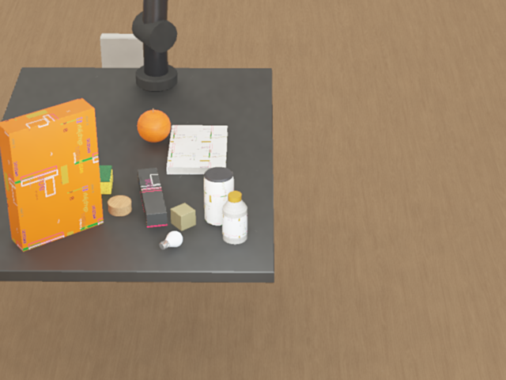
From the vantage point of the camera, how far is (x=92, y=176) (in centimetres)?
269.9

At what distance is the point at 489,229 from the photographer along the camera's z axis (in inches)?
151.86

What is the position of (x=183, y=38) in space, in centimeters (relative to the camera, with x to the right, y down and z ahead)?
(-28.5, -62.3, 504.1)

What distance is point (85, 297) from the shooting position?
355.8 centimetres

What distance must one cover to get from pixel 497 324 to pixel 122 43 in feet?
5.469

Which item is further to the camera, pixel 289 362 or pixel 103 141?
pixel 289 362

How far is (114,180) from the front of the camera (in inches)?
115.59

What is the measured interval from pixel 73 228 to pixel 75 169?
0.150 metres

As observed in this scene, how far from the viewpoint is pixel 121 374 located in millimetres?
3269

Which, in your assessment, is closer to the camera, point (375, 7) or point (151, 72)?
point (151, 72)

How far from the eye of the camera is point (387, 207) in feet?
13.010

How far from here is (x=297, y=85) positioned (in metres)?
4.689

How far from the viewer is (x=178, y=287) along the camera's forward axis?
11.800ft

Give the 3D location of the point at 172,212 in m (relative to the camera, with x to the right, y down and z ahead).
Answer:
(-0.180, 0.051, 2.754)

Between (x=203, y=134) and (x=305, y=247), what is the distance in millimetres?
811

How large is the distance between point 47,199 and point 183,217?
11.89 inches

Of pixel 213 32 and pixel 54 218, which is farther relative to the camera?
pixel 213 32
